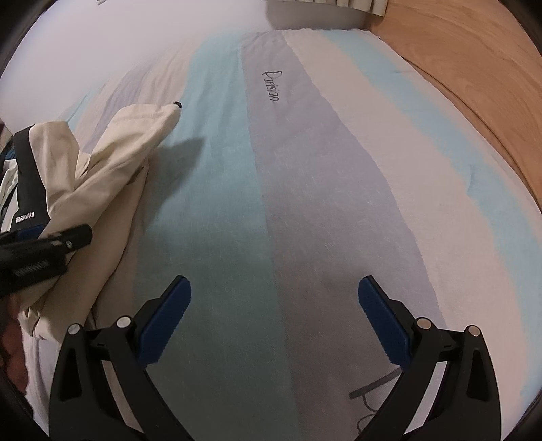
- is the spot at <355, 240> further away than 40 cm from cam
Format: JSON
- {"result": false}
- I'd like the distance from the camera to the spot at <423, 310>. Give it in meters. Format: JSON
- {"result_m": 0.148}
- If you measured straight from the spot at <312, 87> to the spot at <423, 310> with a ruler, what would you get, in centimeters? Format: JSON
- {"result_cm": 42.0}
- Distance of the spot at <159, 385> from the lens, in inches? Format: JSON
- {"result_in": 4.9}
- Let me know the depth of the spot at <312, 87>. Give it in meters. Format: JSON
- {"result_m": 0.361}
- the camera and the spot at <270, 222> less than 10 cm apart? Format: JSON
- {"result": false}
